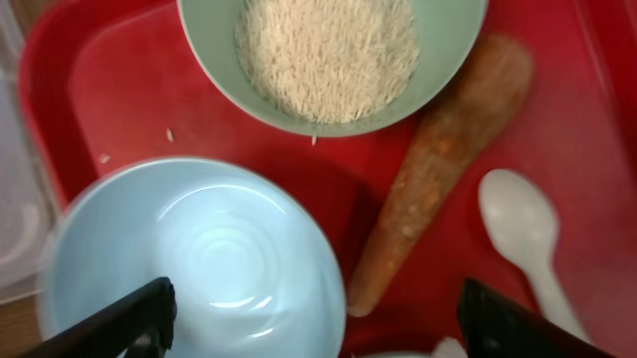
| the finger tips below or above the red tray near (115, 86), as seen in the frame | below |
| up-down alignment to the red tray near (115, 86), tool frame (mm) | up by 42 |
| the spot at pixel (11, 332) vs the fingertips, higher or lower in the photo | lower |
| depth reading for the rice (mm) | 152 |
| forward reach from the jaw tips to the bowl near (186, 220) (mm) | 67 |
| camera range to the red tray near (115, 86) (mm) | 172 |
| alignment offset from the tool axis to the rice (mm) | right by 5, then up by 60 |
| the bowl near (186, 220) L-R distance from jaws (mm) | left by 66 |
